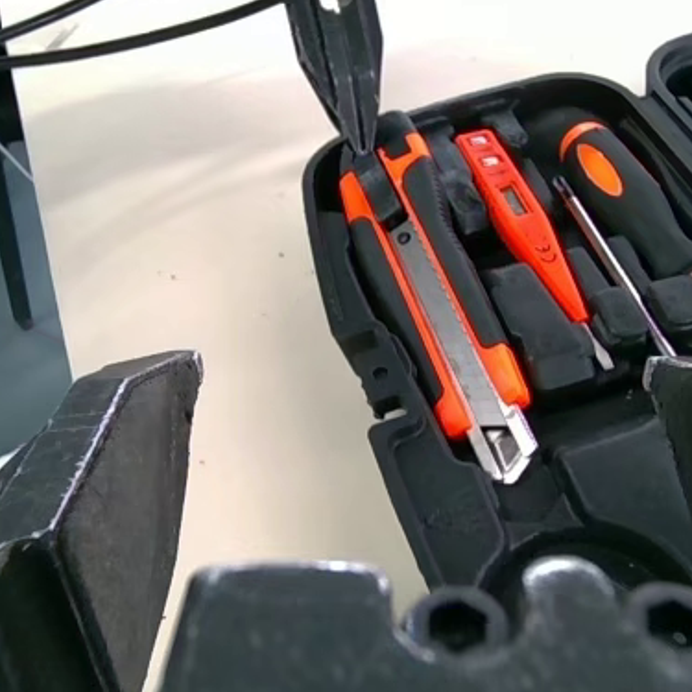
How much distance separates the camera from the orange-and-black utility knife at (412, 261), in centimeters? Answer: roughly 24.6 cm
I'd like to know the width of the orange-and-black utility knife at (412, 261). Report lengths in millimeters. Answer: roughly 32 mm
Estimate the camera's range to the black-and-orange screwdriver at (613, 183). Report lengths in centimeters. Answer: roughly 26.6 cm
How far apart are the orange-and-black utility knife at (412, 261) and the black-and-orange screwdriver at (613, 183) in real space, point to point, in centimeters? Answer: roughly 8.3 cm
